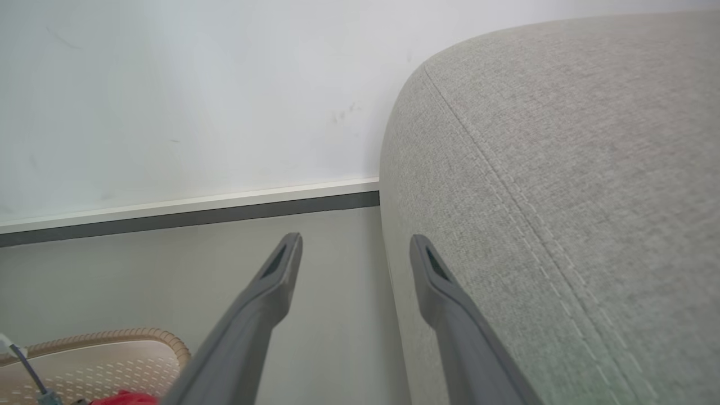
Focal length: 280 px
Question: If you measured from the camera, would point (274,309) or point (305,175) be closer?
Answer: Point (274,309) is the nearer one.

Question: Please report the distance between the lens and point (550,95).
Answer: I'd say 143 millimeters.

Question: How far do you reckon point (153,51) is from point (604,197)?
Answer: It comes to 504 millimeters.

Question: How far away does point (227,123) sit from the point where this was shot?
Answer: 441 millimeters or so.

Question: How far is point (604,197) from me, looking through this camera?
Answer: The depth is 100 millimeters.

